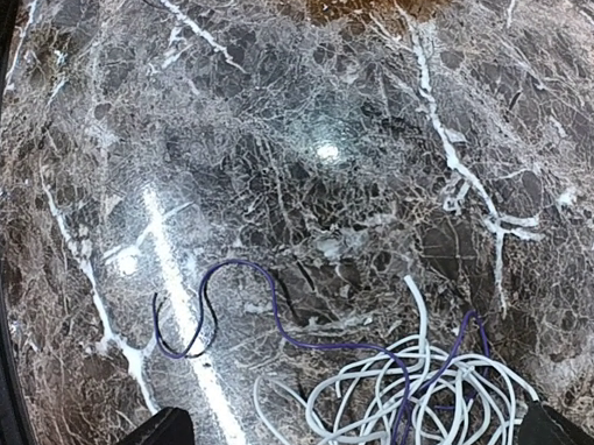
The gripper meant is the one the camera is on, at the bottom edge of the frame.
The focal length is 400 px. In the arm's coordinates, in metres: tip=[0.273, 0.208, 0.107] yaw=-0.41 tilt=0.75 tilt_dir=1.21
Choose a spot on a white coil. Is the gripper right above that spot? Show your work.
White coil: pixel (424, 436)
Where the gripper would land: (367, 396)
Offset right in the image: about 0.028 m
Offset up in the image: about -0.022 m
Image right, in the arm's axes = (cos(yaw), sin(yaw)) = (cos(-0.41), sin(-0.41)) = (0.917, -0.399)
Image up, in the arm's axes = (-sin(yaw), cos(yaw)) = (0.399, 0.917)
Move = offset right * image right + offset up * image up = 0.028 * (0.917, -0.399) + (-0.022) * (0.399, 0.917) = (0.017, -0.031) m
Goal = tip + move = (0.273, 0.208) + (0.017, -0.031) = (0.290, 0.177) m
Distance to move = sqrt(0.017^2 + (-0.031)^2) = 0.035 m
Lined up (within 0.02 m)? 0.035 >= 0.02, so no
